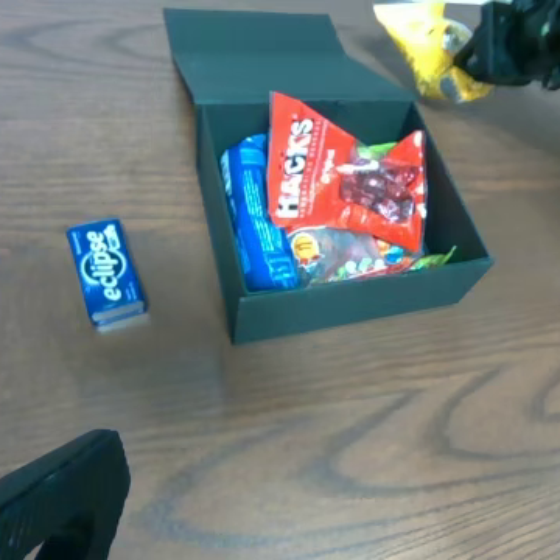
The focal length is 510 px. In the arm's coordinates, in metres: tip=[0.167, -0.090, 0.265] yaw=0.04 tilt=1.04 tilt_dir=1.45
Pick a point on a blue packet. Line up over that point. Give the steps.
Blue packet: at (262, 240)
Spot straight below the gripper: (241, 554)
Error right in the picture ~ -0.012 m (as if seen from straight overhead; perspective puts the point's pixel right of the landing spot)
Error up in the picture ~ 0.214 m
Picture right, in the arm's axes = (cos(yaw), sin(yaw)) = (cos(0.04), sin(0.04)) = (0.999, 0.040)
Picture up, in the arm's axes = (-sin(yaw), cos(yaw)) = (-0.040, 0.999)
Move = error right * picture right + error up * picture up = -0.012 * (0.999, 0.040) + 0.214 * (-0.040, 0.999) = (-0.021, 0.213) m
Target = tip + move = (0.167, -0.090) + (-0.021, 0.213) = (0.146, 0.123) m
Length of the move = sqrt((-0.021)**2 + 0.213**2) = 0.214 m
Lined up already (within 0.02 m)? 0.214 >= 0.02, so no
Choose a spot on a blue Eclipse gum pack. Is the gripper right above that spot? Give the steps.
Blue Eclipse gum pack: at (98, 246)
Spot straight below the gripper: (241, 554)
Error right in the picture ~ -0.133 m
Error up in the picture ~ 0.200 m
Picture right, in the arm's axes = (cos(yaw), sin(yaw)) = (cos(0.04), sin(0.04)) = (0.999, 0.040)
Picture up, in the arm's axes = (-sin(yaw), cos(yaw)) = (-0.040, 0.999)
Move = error right * picture right + error up * picture up = -0.133 * (0.999, 0.040) + 0.200 * (-0.040, 0.999) = (-0.141, 0.194) m
Target = tip + move = (0.167, -0.090) + (-0.141, 0.194) = (0.026, 0.104) m
Length of the move = sqrt((-0.141)**2 + 0.194**2) = 0.240 m
Lined up (within 0.02 m)? 0.240 >= 0.02, so no
